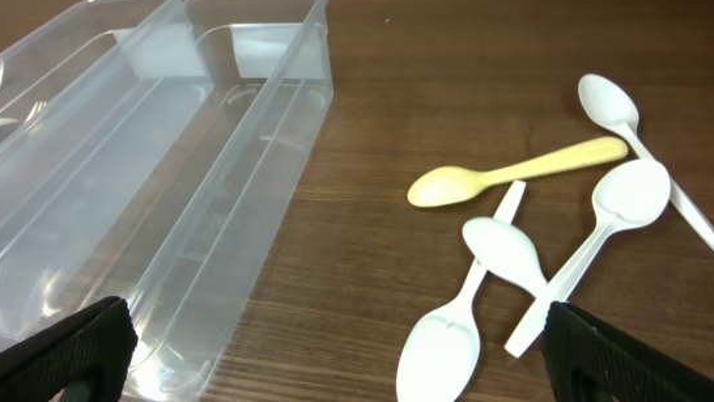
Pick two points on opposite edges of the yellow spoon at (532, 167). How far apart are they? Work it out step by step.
Actual size ≈ 15.7 cm
Endpoints: (408, 193), (627, 149)
Size in pixels = sqrt((627 - 408)^2 + (193 - 149)^2) = 223 px
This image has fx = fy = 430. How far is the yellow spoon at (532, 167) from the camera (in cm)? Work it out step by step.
Depth = focal length * actual size / size in pixels = 430 * 15.7 / 223 = 30.3 cm
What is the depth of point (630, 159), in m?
0.297
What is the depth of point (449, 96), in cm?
37.8
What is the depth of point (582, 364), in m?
0.080
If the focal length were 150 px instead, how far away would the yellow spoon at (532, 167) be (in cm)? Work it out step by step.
Depth = focal length * actual size / size in pixels = 150 * 15.7 / 223 = 10.6 cm
